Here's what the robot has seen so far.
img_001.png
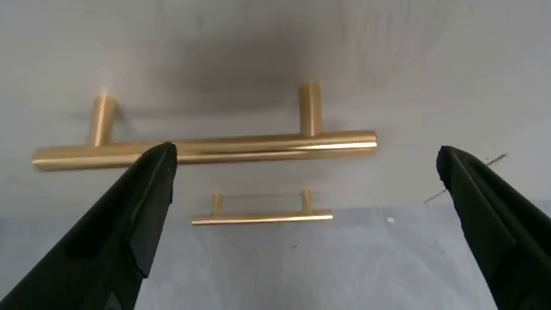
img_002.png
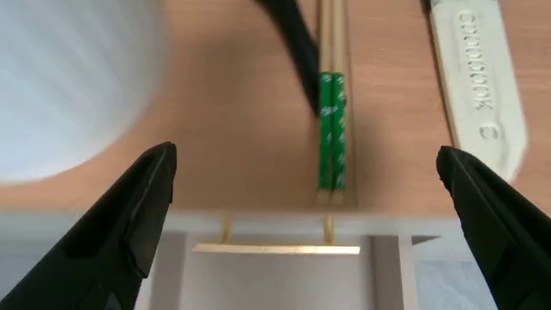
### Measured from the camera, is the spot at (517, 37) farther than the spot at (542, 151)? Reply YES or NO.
YES

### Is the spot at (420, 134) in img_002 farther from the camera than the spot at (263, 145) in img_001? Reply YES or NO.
YES

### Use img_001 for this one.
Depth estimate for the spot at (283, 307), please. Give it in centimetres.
50.1 cm

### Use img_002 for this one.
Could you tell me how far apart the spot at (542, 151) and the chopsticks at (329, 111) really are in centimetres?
13.0 cm

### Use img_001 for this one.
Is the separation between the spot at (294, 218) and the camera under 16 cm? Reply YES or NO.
NO

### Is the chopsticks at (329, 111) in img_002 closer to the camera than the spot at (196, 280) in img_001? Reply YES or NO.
YES

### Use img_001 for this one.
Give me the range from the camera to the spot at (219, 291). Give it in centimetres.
51.8 cm

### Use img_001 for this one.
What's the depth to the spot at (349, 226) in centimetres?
52.5 cm

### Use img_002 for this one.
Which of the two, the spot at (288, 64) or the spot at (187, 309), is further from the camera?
the spot at (187, 309)

